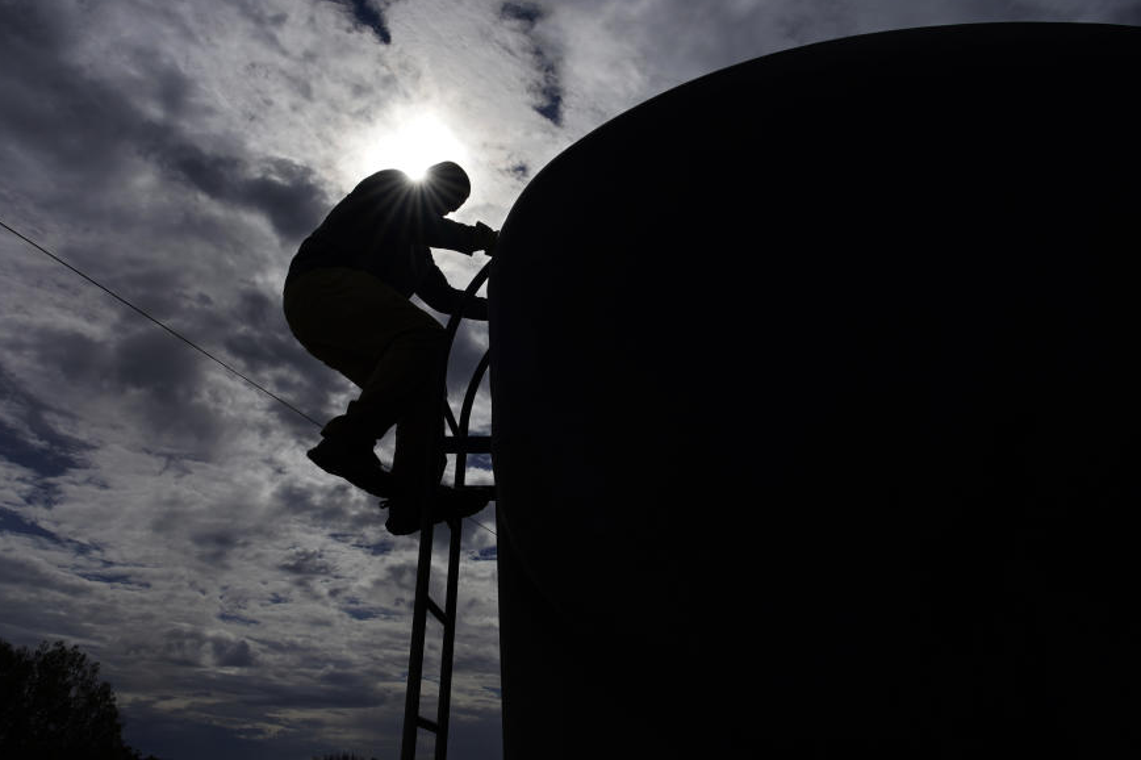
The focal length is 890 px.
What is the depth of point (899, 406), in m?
1.532
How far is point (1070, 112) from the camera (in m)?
1.585
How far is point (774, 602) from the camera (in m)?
1.578
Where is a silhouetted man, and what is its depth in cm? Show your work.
Pixel: (385, 330)
Edge pixels: (385, 170), (388, 530)
Span in the image = sqrt((388 - 385)^2 + (530 - 170)^2) = 360 px
Physical span: about 119.9 cm
Depth = focal length * physical span / span in the image = 890 * 119.9 / 360 = 296.4 cm
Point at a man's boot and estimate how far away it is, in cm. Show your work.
Pixel: (439, 506)
Edge pixels: (388, 517), (496, 493)
Span in the image = sqrt((496 - 388)^2 + (517 - 493)^2) = 111 px
Physical span: about 34.8 cm
Depth = focal length * physical span / span in the image = 890 * 34.8 / 111 = 279.0 cm
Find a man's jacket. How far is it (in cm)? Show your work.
Pixel: (392, 241)
Edge pixels: (326, 220), (487, 304)
Span in the image = sqrt((487 - 326)^2 + (304 - 220)^2) = 182 px
Physical span: about 65.5 cm
Depth = focal length * physical span / span in the image = 890 * 65.5 / 182 = 320.3 cm
